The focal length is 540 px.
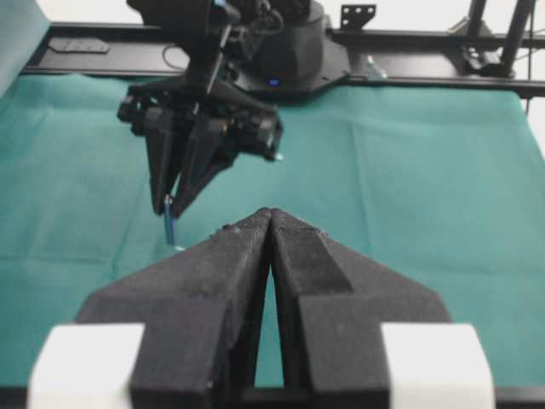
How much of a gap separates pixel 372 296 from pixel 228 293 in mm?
17

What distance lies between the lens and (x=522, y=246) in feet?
1.729

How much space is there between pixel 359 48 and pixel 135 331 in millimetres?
866

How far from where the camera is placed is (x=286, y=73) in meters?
0.750

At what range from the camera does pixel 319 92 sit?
744 mm

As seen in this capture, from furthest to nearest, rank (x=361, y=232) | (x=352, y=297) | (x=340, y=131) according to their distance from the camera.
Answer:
(x=340, y=131), (x=361, y=232), (x=352, y=297)

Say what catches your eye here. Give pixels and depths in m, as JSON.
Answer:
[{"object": "shaft", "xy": [169, 221], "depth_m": 0.452}]

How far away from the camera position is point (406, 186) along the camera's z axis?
59.5cm

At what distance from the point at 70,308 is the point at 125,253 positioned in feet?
0.249

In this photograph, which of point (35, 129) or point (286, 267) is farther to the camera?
point (35, 129)

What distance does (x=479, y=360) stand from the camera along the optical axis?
0.052 metres

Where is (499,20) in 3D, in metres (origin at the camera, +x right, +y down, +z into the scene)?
(0.394, -0.301, 0.897)

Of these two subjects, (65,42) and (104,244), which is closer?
(104,244)

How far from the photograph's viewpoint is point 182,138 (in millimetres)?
426

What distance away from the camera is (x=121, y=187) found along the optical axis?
0.583 meters

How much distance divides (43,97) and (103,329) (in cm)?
72.6

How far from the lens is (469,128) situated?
69.1cm

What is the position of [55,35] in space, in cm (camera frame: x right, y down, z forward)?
(-32.8, -26.2, 85.5)
